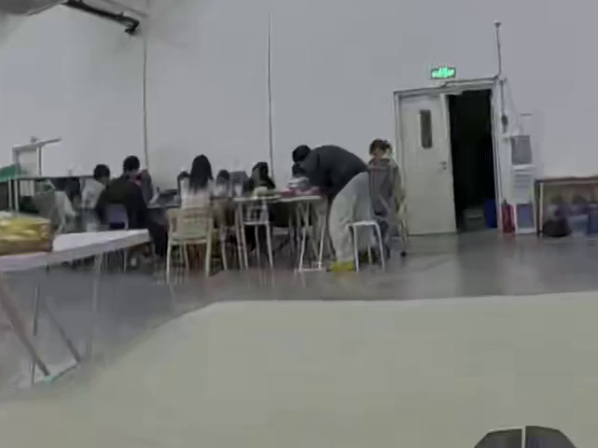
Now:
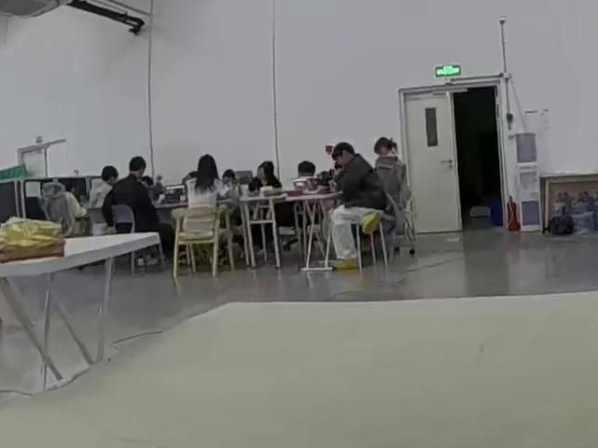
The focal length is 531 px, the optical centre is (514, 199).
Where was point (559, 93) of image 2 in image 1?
[554, 96]
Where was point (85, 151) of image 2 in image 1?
[78, 150]
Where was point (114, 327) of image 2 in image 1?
[103, 324]
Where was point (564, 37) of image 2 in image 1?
[560, 40]
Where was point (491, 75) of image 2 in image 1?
[486, 77]
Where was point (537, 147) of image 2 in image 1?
[532, 150]
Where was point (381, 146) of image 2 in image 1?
[375, 147]
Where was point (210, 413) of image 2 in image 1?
[199, 410]
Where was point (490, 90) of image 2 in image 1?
[485, 92]
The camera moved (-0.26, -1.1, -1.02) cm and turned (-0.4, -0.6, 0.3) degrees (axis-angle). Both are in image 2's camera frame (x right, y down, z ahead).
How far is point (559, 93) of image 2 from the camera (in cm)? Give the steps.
In image 1: (554, 96)
Lens distortion: small
With the camera's turn undone = (554, 96) rotated by (0.4, 0.6, -0.3) degrees = (559, 92)
Disparity in y = 92 - 93 = -1 px, too small to triangulate
Estimated depth: about 729.4 cm
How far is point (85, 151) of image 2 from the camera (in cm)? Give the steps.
In image 1: (78, 150)
Lens distortion: too large to triangulate
Estimated depth: about 752.0 cm
